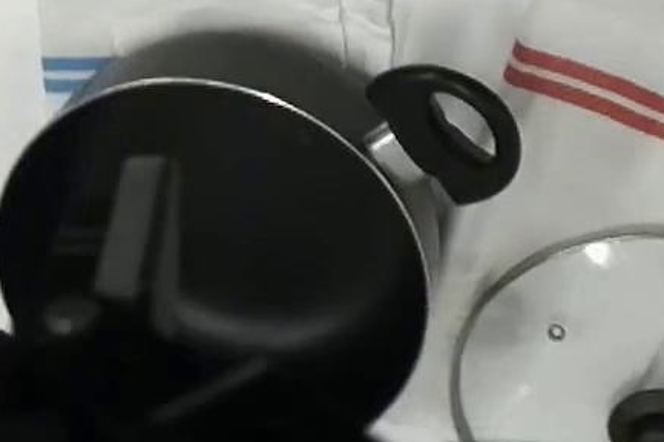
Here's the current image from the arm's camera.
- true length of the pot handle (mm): 78
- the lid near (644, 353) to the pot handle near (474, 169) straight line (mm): 236
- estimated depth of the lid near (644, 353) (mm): 691
